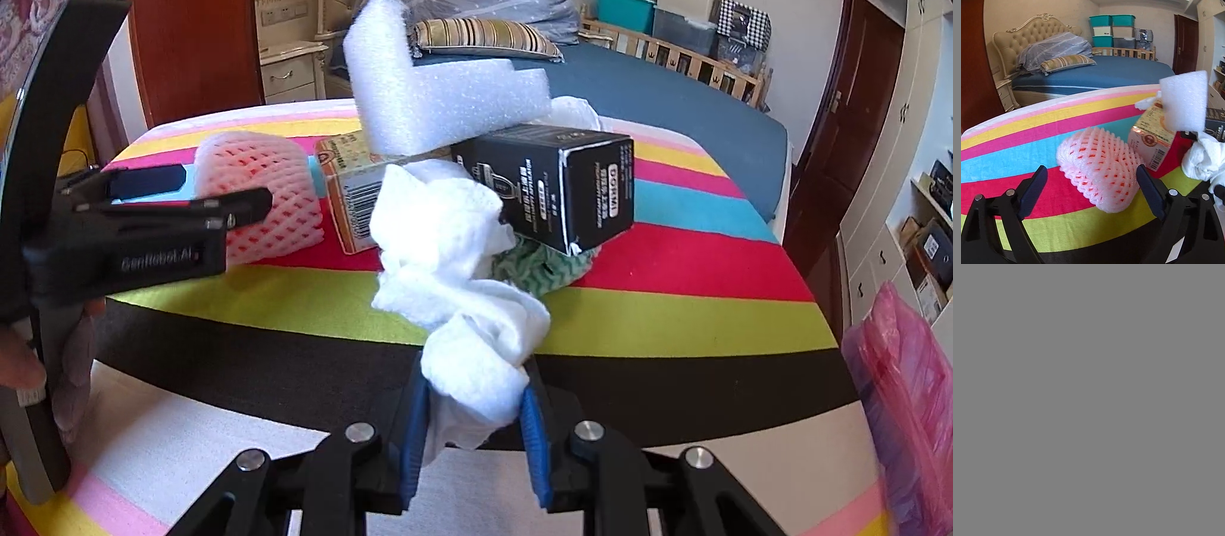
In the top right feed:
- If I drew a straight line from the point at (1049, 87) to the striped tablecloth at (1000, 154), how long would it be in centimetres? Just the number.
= 106.1
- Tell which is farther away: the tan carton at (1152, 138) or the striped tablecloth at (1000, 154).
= striped tablecloth
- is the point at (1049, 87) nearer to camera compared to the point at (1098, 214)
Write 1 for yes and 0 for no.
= 0
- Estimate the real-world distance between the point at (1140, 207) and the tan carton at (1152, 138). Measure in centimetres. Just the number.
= 7.9
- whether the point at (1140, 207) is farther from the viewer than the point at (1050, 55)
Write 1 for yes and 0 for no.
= 0
